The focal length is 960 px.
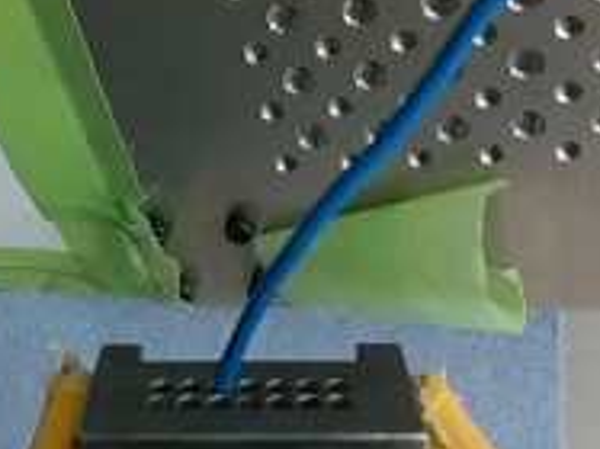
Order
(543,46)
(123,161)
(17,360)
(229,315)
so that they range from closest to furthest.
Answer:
(543,46) → (123,161) → (229,315) → (17,360)

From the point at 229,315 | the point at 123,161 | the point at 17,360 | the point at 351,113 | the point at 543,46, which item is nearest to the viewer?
the point at 543,46

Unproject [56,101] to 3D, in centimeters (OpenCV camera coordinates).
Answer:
(-7.5, -3.8, 29.5)

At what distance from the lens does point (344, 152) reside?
291 mm

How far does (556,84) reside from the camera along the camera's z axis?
0.863ft

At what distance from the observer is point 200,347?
388mm

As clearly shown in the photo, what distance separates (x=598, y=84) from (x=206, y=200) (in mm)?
124

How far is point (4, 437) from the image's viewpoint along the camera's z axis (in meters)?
0.426

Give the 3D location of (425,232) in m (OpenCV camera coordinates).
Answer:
(0.038, 0.003, 0.299)

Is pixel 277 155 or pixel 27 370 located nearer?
pixel 277 155

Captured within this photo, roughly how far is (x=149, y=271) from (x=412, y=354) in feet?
0.369

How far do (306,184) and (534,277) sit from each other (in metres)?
0.080

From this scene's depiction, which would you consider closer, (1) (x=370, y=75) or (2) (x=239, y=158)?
(1) (x=370, y=75)

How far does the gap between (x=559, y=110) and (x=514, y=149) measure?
1.8 centimetres

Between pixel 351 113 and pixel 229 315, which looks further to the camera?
pixel 229 315

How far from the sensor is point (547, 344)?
371mm

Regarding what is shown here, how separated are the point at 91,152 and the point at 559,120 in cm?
14.2

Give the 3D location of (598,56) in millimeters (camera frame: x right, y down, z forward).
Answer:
(76, -43, 257)

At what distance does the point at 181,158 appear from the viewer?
0.997 ft

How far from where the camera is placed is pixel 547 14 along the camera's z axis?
24.9 centimetres

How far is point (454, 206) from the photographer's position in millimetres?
294

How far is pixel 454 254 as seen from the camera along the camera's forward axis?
294 mm

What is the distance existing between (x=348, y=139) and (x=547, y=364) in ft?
0.472
